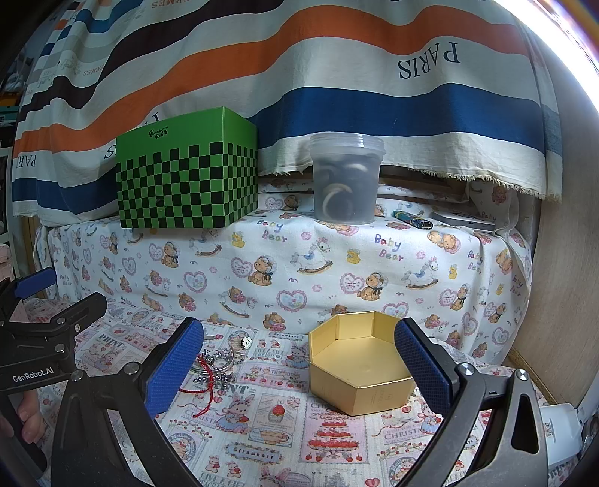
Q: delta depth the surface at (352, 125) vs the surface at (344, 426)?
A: The range offset of the surface at (352, 125) beyond the surface at (344, 426) is 12.9 cm.
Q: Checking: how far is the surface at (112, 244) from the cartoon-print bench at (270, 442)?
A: As the crow flies, the surface at (112, 244) to the cartoon-print bench at (270, 442) is 36.3 cm.
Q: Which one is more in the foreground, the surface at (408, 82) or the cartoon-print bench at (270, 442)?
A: Out of the surface at (408, 82) and the cartoon-print bench at (270, 442), closest to the camera is the cartoon-print bench at (270, 442).
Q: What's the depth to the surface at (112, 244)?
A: Measured from the camera, the surface at (112, 244) is 28.6 cm away.
